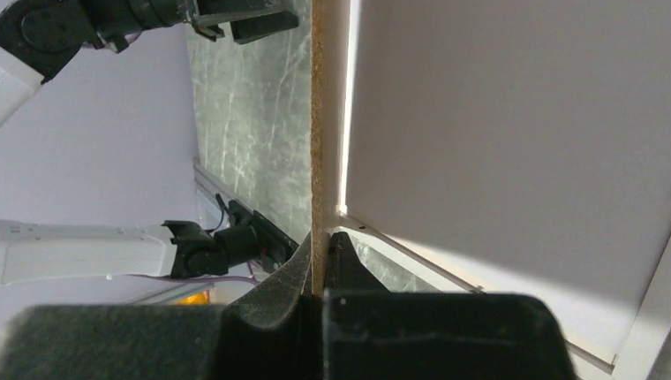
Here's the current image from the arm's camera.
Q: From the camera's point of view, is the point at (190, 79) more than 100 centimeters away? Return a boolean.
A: false
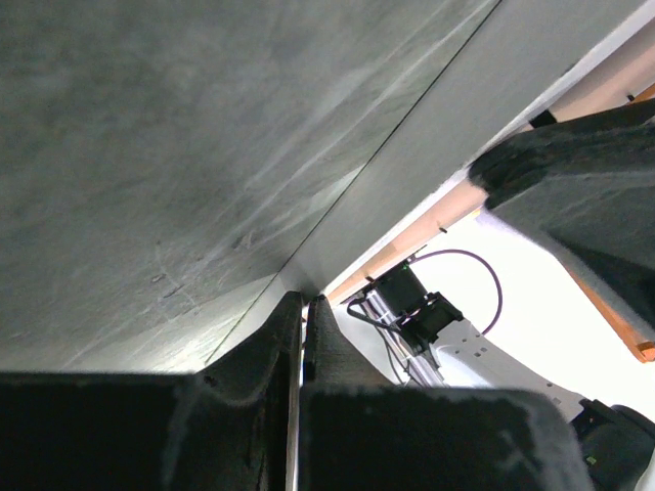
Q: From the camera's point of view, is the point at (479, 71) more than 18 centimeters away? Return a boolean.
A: false
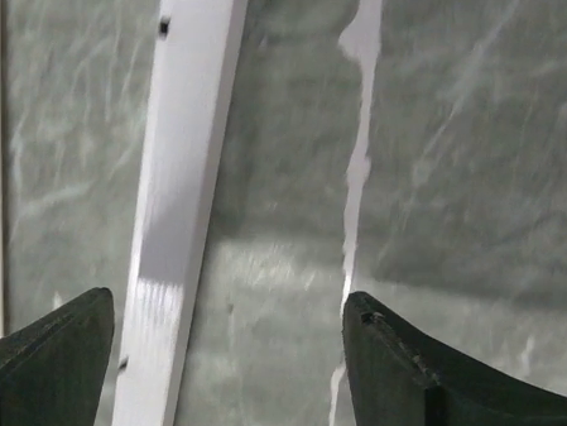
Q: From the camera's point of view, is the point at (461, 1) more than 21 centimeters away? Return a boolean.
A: false
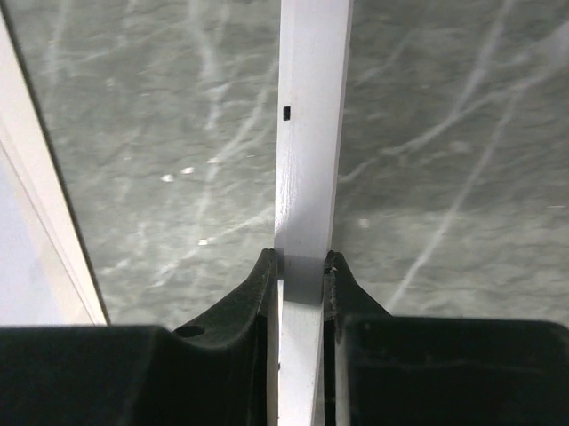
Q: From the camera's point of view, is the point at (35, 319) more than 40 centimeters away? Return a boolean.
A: false
